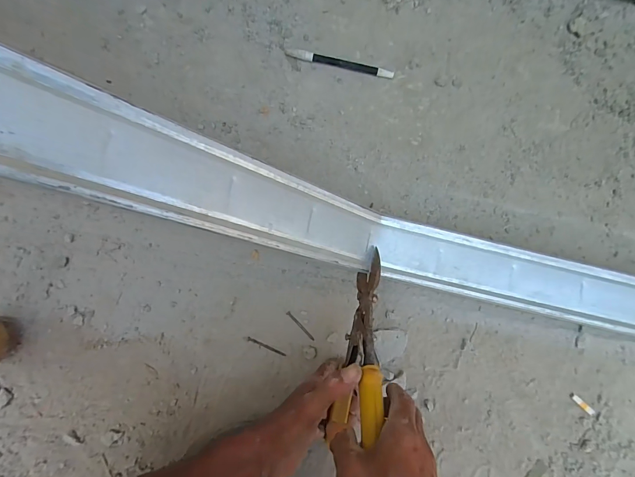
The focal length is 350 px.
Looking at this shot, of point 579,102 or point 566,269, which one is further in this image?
point 579,102

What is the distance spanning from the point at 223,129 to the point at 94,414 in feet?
1.26

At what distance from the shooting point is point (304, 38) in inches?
18.13

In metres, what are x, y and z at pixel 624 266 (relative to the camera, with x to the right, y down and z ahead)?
(0.435, 0.040, 0.491)

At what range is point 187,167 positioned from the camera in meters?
0.26

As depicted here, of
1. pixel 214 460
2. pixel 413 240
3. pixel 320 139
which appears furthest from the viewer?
pixel 320 139

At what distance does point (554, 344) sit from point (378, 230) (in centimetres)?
30.0

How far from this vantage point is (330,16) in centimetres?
46.5

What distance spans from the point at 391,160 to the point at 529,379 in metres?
0.35

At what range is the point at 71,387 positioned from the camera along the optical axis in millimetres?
414

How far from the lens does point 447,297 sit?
0.46m

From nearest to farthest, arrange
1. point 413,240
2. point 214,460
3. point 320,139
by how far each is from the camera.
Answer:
point 214,460 < point 413,240 < point 320,139

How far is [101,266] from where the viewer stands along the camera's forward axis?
1.396ft

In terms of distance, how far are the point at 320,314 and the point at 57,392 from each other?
327mm

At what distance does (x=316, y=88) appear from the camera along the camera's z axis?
0.46 metres

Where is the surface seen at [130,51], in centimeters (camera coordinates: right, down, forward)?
(-23.7, -23.8, 43.9)

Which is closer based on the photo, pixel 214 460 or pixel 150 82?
pixel 214 460

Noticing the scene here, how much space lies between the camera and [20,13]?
0.43 m

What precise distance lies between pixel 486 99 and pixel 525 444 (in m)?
0.47

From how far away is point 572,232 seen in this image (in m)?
0.48

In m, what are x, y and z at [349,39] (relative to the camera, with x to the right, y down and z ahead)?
(0.043, -0.267, 0.466)

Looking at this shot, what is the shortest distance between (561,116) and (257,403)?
57.2cm

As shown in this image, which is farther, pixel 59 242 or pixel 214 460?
pixel 59 242
